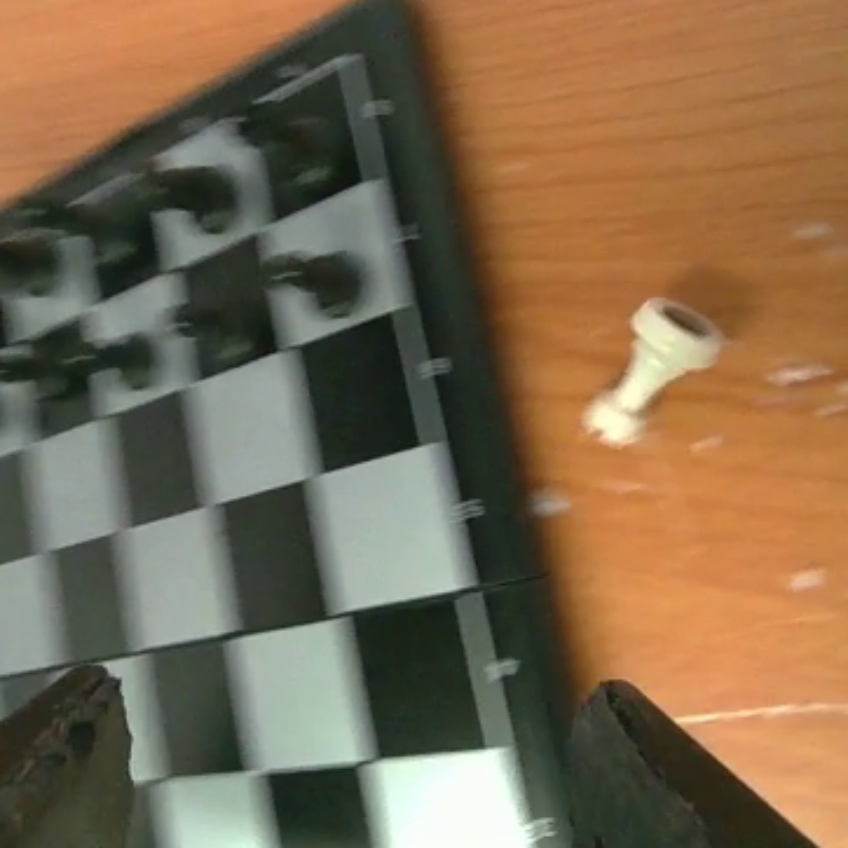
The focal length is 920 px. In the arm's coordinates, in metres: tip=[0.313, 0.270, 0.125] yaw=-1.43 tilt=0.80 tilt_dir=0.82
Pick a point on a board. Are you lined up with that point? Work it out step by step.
Board: at (282, 535)
Where the gripper would land if lowered vertically: (658, 609)
Offset right in the image ≈ -0.082 m
Offset up in the image ≈ 0.015 m
Image right, in the arm's axes = (cos(yaw), sin(yaw)) = (cos(-1.43), sin(-1.43)) = (0.140, -0.990)
Image up, in the arm's axes = (-sin(yaw), cos(yaw)) = (0.990, 0.140)
Move = offset right · image right + offset up · image up = -0.082 · (0.140, -0.990) + 0.015 · (0.990, 0.140) = (0.003, 0.083) m
Target = tip + move = (0.313, 0.270) + (0.003, 0.083) = (0.316, 0.353) m
Length of the move = √(0.003² + 0.083²) = 0.083 m
Lined up (within 0.02 m)? 0.083 ≥ 0.02, so no
